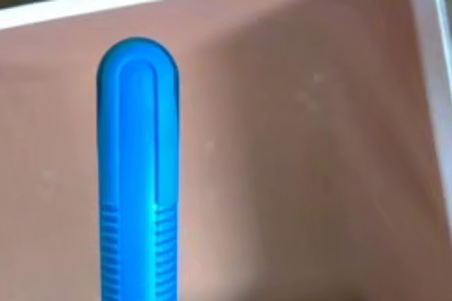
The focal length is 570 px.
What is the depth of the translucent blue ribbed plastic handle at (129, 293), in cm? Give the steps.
True size ~ 1.0 cm
Opposite edges: (102, 293), (176, 293)
Size in the image = 176 - 102 = 74 px
Depth = focal length * true size / size in the image = 570 * 1.0 / 74 = 7.7 cm
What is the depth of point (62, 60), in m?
0.235
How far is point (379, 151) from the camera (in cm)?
23.3
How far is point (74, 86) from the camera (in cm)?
25.7
